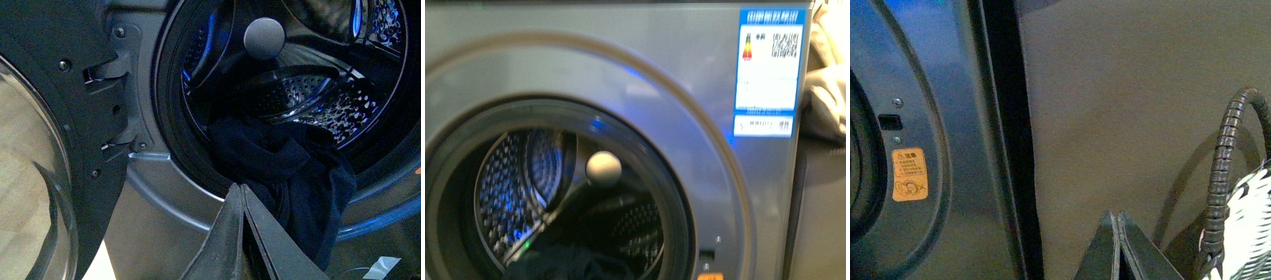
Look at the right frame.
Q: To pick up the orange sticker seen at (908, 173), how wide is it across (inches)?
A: 1.4
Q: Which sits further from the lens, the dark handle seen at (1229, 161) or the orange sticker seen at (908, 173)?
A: orange sticker
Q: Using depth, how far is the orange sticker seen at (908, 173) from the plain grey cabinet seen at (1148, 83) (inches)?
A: 9.7
